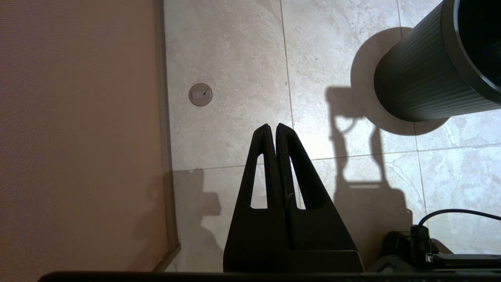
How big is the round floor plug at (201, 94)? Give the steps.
Physical size ≈ 6.0 cm
Edge pixels: (188, 94), (212, 94)
Apparent size = 212 - 188 = 24 px
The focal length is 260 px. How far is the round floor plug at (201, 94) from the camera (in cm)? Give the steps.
Depth = focal length * physical size / apparent size = 260 * 6.0 / 24 = 65.0 cm
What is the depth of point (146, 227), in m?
0.473
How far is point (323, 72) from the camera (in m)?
0.654
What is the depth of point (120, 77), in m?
0.418
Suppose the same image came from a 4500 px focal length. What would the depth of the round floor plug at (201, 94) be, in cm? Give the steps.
Depth = focal length * physical size / apparent size = 4500 * 6.0 / 24 = 1125.0 cm
